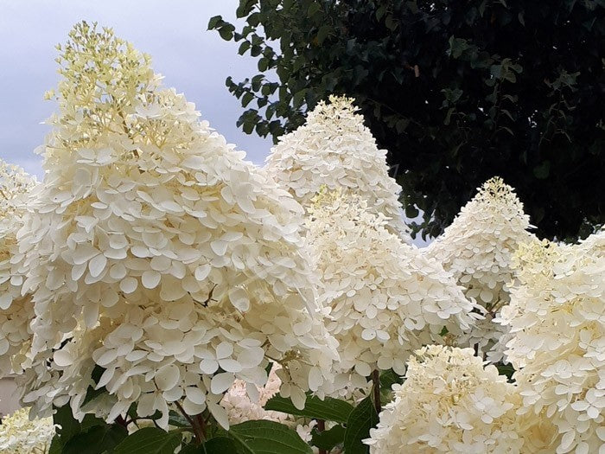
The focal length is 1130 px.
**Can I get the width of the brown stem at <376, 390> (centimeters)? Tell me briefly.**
0.6 cm or so.

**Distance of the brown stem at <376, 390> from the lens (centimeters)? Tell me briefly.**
Roughly 98.2 cm.

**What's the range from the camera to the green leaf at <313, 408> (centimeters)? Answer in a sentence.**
The camera is 96.8 cm from the green leaf at <313, 408>.

